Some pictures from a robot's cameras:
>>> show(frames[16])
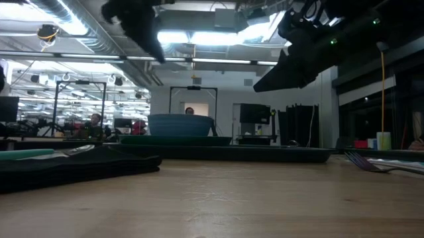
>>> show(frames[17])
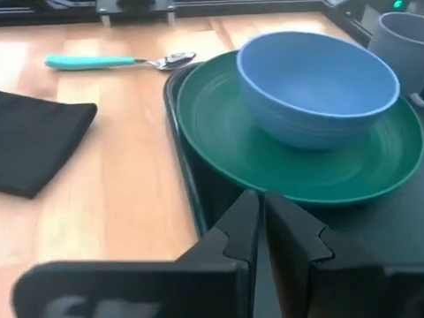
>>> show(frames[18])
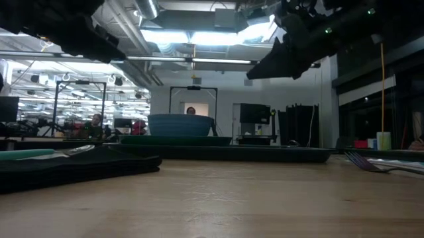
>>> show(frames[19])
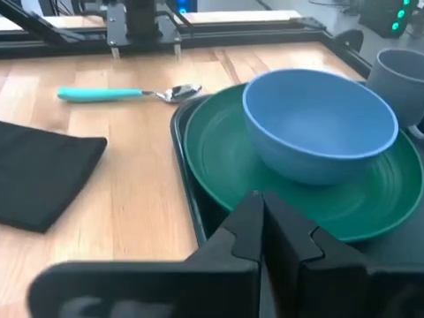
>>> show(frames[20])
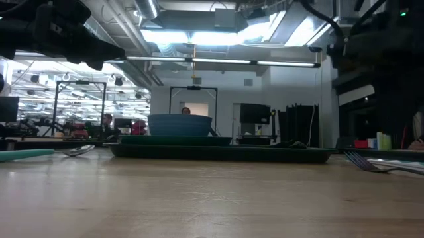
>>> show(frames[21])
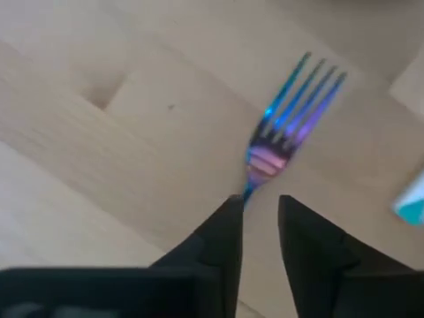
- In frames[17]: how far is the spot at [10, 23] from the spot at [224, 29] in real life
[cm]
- They're about 33.8 cm apart.
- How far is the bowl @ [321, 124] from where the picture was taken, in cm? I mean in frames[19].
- The camera is 33.1 cm from the bowl @ [321, 124].
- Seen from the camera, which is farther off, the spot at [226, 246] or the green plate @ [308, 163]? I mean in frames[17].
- Probably the green plate @ [308, 163].
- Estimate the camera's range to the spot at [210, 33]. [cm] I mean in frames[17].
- Depth: 48.8 cm.
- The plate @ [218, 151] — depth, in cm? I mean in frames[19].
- I'd estimate 32.7 cm.
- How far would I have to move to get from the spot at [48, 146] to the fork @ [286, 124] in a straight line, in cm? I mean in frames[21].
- Just about 12.3 cm.
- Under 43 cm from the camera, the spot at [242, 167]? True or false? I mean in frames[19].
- True.
